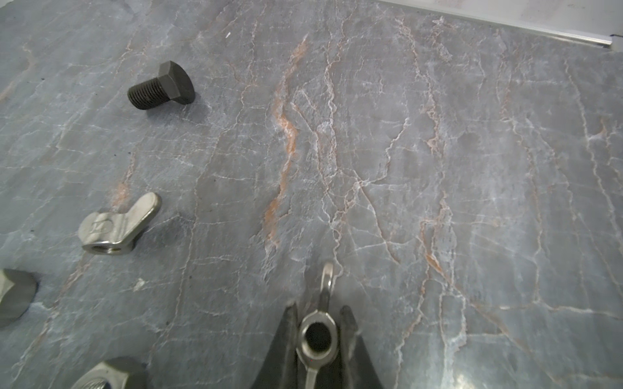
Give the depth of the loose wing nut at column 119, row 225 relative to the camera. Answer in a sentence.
I'd estimate 111 mm.
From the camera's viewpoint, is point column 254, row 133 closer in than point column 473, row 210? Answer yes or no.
no
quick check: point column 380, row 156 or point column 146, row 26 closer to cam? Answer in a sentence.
The nearer one is point column 380, row 156.
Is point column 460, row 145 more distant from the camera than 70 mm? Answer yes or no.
yes
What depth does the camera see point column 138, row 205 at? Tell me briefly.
About 116 mm.
